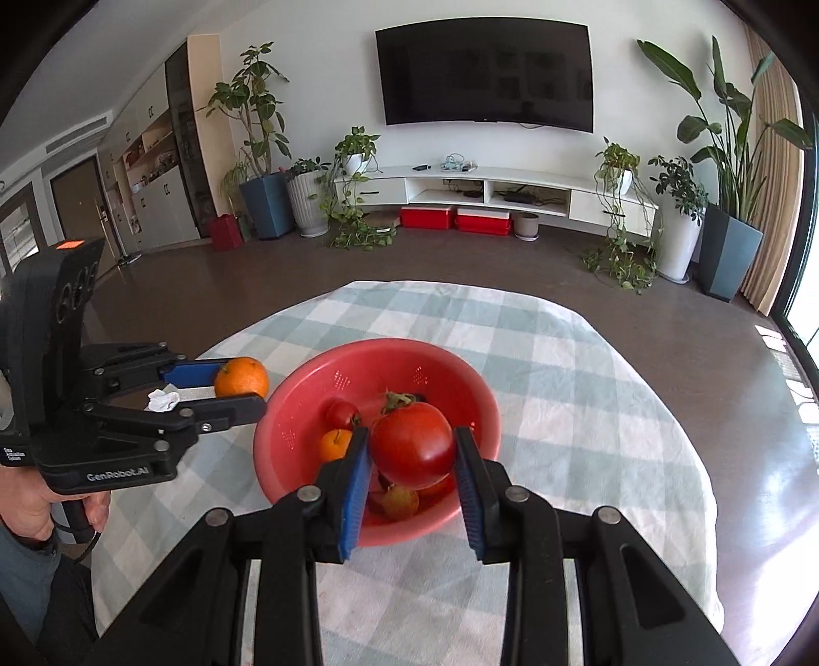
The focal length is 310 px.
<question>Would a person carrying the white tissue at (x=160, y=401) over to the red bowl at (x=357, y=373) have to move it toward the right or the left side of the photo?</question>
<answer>Right.</answer>
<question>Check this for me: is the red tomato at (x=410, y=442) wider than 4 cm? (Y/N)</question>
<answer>N.</answer>
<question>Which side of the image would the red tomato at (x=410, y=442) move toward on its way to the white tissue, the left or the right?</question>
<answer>Left.</answer>
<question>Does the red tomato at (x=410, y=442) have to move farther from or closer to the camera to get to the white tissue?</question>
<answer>Farther.</answer>
